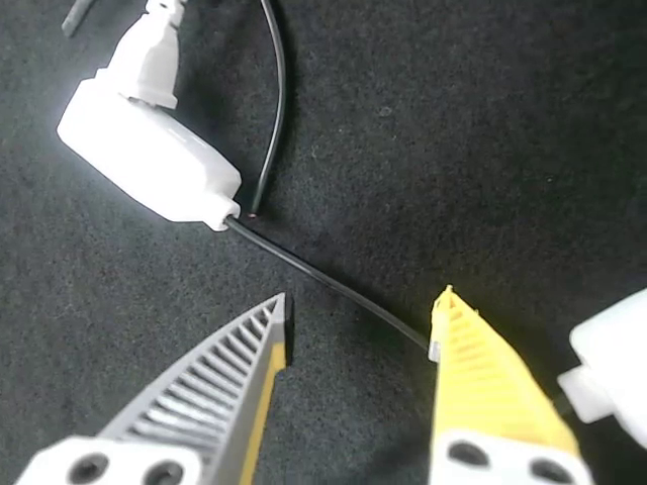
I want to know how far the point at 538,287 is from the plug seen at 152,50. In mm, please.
127 mm
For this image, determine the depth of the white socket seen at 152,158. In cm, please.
12.8 cm
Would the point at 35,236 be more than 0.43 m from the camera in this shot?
nope
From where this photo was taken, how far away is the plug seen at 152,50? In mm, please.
135 mm
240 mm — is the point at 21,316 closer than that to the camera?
yep
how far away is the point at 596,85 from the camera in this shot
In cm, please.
11.9 cm
